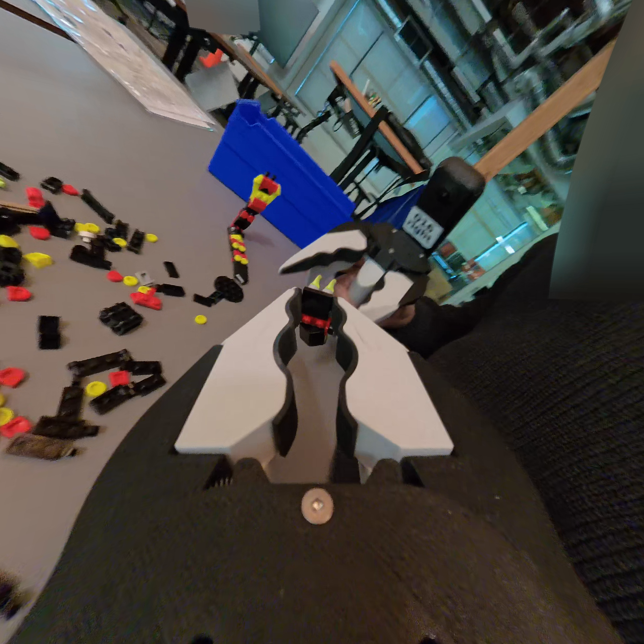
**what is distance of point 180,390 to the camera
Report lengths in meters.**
About 0.078 m from the camera.

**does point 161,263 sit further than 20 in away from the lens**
nope

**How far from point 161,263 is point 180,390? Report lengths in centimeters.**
approx 19.3 cm

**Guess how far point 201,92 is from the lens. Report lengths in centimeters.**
It's 256.5 cm away.

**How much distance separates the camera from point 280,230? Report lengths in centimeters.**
Estimated at 47.6 cm.

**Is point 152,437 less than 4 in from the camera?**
yep

